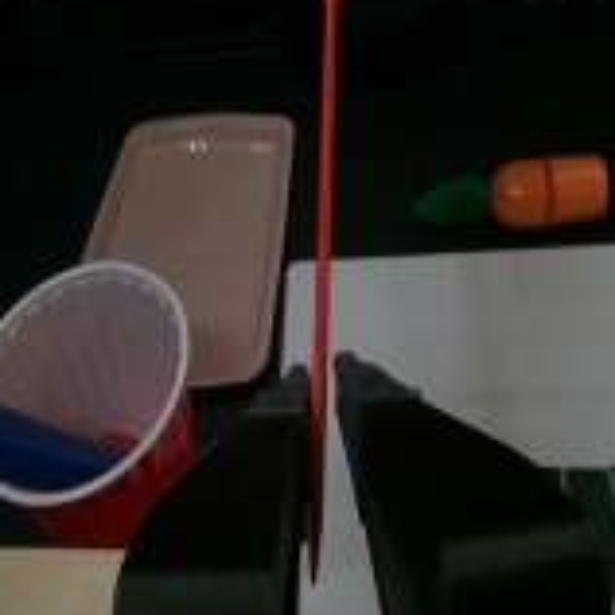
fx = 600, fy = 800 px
> Can you tell how far the point at (216,153) is from the camera?
50.3 cm.
> Can you tell how far the point at (184,239) is from the camera?
44.7 cm.
> Can you tell how far the point at (523,243) is from the camera?
41.0 cm.
> Can you tell how far the point at (169,449) is from the camera?
23.9 cm.
